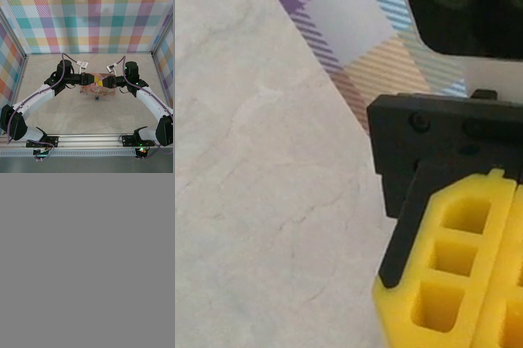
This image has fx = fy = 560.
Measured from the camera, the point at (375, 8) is 67 cm away.
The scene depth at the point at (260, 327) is 45 cm.
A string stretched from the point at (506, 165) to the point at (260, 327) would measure 35 cm.
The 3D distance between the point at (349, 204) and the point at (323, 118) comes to 10 cm.
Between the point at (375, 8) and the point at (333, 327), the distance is 38 cm.
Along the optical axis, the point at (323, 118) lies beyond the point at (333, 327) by 11 cm.
